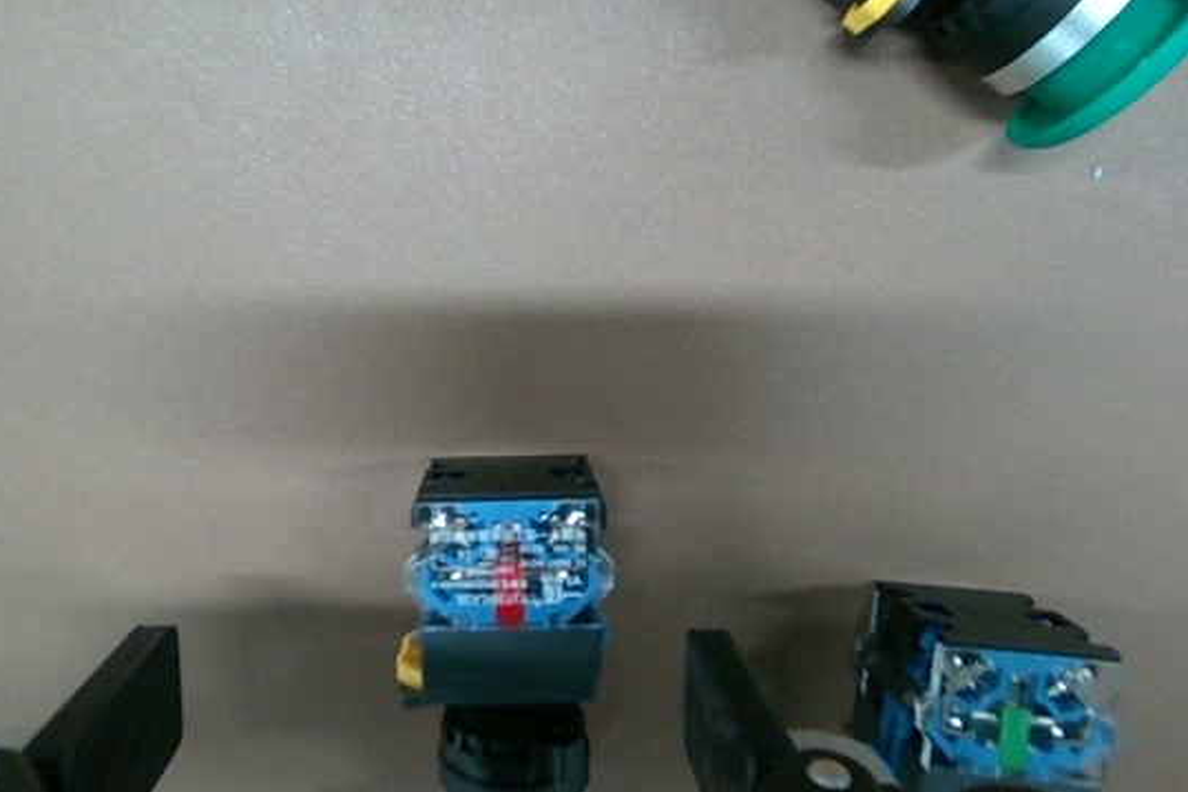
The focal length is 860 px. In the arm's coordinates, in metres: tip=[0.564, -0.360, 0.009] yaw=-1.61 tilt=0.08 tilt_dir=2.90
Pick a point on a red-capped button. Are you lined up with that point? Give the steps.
Red-capped button: at (507, 638)
Where the gripper would land: (435, 647)
Offset right in the picture ≈ 0.014 m
Offset up in the picture ≈ 0.008 m
Picture right, in the arm's axes = (cos(yaw), sin(yaw)) = (cos(-1.61), sin(-1.61)) = (-0.039, -0.999)
Picture up, in the arm's axes = (-sin(yaw), cos(yaw)) = (0.999, -0.039)
Move = offset right × picture right + offset up × picture up = 0.014 × (-0.039, -0.999) + 0.008 × (0.999, -0.039) = (0.007, -0.014) m
Target = tip + move = (0.564, -0.360) + (0.007, -0.014) = (0.571, -0.374) m
Length of the move = √(0.007² + (-0.014)²) = 0.016 m
Lined up (within 0.02 m)? 0.016 < 0.02, so yes
